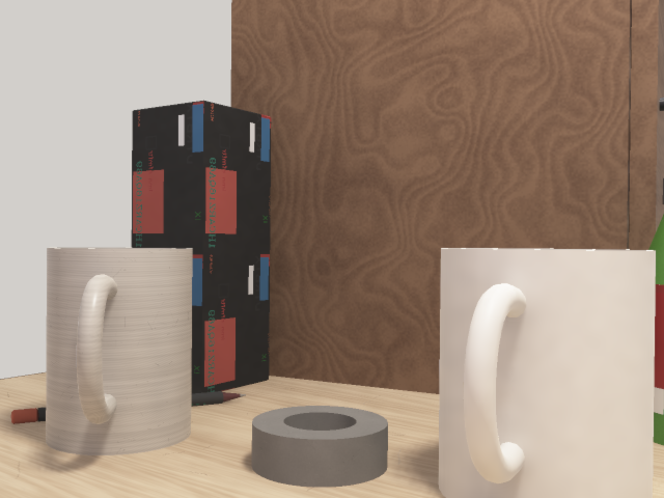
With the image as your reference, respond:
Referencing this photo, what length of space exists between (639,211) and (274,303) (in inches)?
9.83

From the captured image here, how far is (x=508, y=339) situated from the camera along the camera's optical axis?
0.250 m

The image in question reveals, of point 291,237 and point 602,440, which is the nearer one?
point 602,440

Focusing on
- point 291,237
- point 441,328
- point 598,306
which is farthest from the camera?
point 291,237

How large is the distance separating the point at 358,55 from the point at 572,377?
0.307m

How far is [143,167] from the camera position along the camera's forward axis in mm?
475

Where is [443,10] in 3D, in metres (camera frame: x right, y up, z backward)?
(0.071, 0.153, -0.461)

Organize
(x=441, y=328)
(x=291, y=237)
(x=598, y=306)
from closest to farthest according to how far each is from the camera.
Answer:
(x=598, y=306), (x=441, y=328), (x=291, y=237)

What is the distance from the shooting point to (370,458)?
293 millimetres

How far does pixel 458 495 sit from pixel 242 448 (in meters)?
0.113

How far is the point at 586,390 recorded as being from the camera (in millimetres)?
244

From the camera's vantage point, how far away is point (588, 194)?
42.1 cm

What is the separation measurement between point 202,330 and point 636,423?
0.887ft

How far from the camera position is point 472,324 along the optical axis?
225mm

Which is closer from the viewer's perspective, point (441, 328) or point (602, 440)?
point (602, 440)

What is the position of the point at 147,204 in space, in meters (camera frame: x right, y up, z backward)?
(-0.122, 0.029, -0.473)

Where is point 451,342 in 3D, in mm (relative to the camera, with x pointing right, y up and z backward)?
(45, -35, -270)

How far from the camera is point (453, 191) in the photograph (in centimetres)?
45.8

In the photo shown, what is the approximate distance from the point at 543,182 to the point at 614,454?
21.9 cm

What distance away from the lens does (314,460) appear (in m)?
0.284

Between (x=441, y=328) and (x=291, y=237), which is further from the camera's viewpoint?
(x=291, y=237)

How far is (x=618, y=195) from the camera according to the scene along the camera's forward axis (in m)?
0.414
